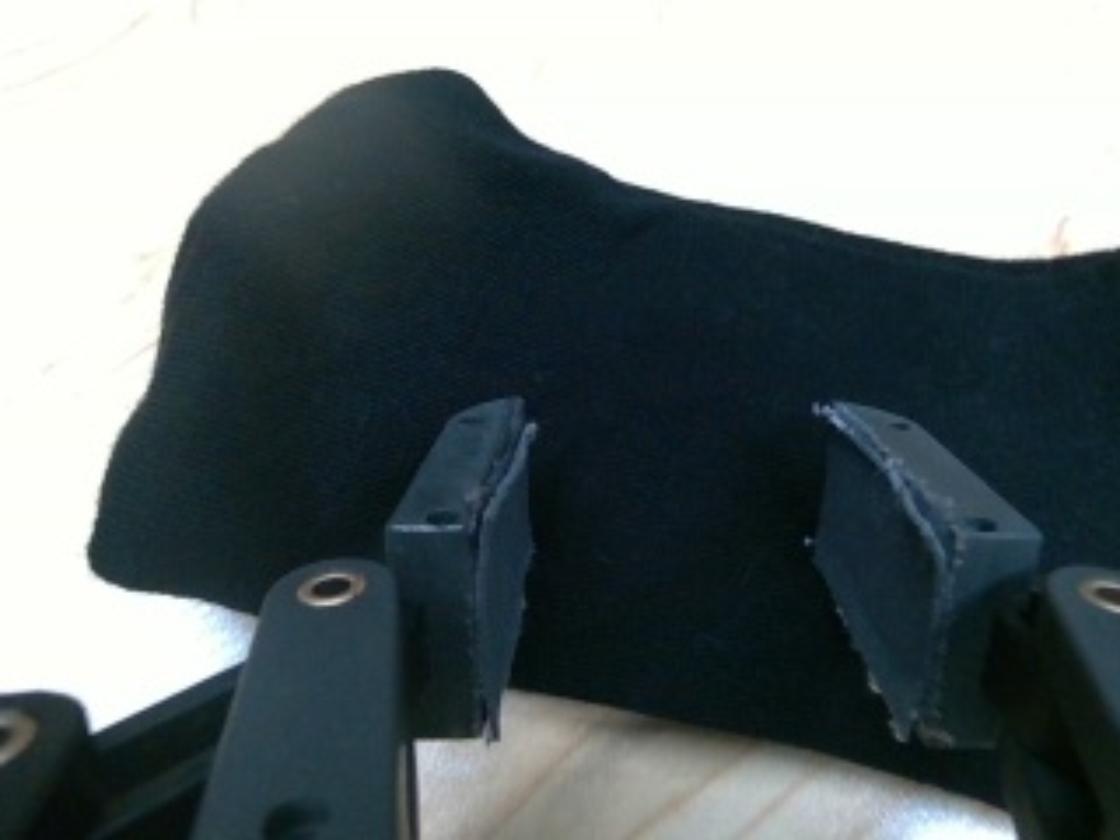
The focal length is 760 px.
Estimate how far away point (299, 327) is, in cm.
10.1
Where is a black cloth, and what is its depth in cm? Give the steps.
Location: (425, 271)
Edge pixels: (699, 723), (801, 222)
Apparent span = sqrt((801 - 699)**2 + (723 - 222)**2) = 511 px
True span ~ 7.6 cm
Distance from the camera = focal length * true span / apparent span = 760 * 7.6 / 511 = 11.3 cm
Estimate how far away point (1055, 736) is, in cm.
6.1
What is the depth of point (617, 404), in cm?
10.2
